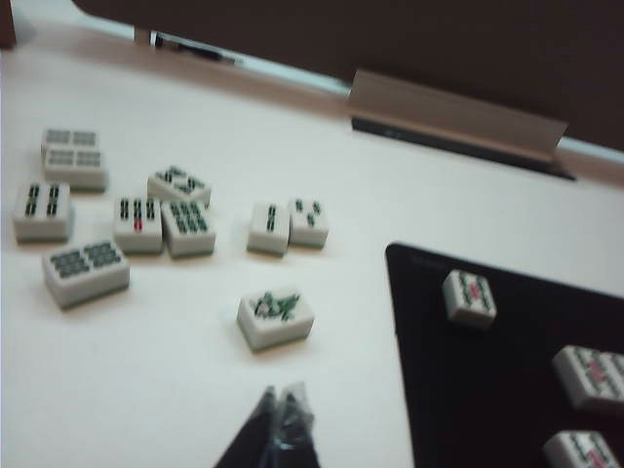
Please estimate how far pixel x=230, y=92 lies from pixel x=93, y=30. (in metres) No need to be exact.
My estimate is 0.25 metres.
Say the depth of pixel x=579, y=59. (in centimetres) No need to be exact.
Around 69 centimetres.
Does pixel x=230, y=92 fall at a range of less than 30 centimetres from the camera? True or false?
False
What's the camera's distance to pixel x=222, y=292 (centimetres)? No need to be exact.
33 centimetres, roughly.
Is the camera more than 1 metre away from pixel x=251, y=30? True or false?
False
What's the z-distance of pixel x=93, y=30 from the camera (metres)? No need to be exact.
The camera is 0.67 metres from pixel x=93, y=30.
